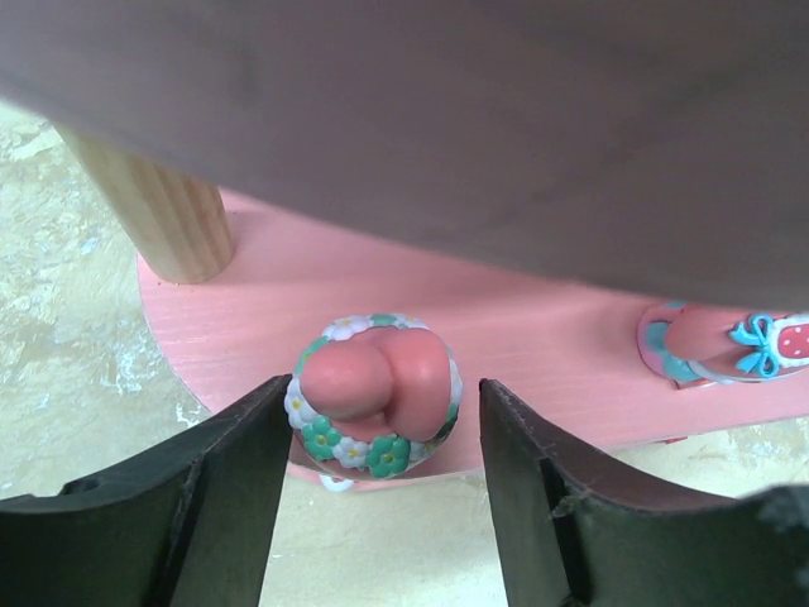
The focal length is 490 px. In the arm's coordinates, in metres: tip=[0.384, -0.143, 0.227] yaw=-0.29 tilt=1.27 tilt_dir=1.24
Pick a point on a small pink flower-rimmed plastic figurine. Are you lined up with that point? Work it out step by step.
Small pink flower-rimmed plastic figurine: at (372, 401)
Going straight down, the gripper lands at: (385, 388)
Error right in the image: about -0.007 m
Error up in the image: about -0.015 m
Image right, in the arm's axes = (cos(yaw), sin(yaw)) = (cos(-0.29), sin(-0.29)) = (0.958, -0.286)
Image up, in the arm's axes = (-sin(yaw), cos(yaw)) = (0.286, 0.958)
Move = error right * image right + error up * image up = -0.007 * (0.958, -0.286) + (-0.015) * (0.286, 0.958) = (-0.011, -0.012) m
New position = tip + move = (0.384, -0.143) + (-0.011, -0.012) = (0.373, -0.155) m
Length of the move = sqrt((-0.011)^2 + (-0.012)^2) = 0.016 m
Lined up (within 0.02 m)? 0.016 < 0.02, so yes
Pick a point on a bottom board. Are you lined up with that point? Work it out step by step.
Bottom board: at (554, 340)
Going straight down, the gripper lands at: (385, 388)
Error right in the image: about 0.064 m
Error up in the image: about 0.026 m
Image right, in the arm's axes = (cos(yaw), sin(yaw)) = (cos(-0.29), sin(-0.29)) = (0.958, -0.286)
Image up, in the arm's axes = (-sin(yaw), cos(yaw)) = (0.286, 0.958)
Move = error right * image right + error up * image up = 0.064 * (0.958, -0.286) + 0.026 * (0.286, 0.958) = (0.069, 0.007) m
New position = tip + move = (0.384, -0.143) + (0.069, 0.007) = (0.453, -0.136) m
Length of the move = sqrt(0.069^2 + 0.007^2) = 0.069 m
Lined up (within 0.02 m)? 0.069 >= 0.02, so no
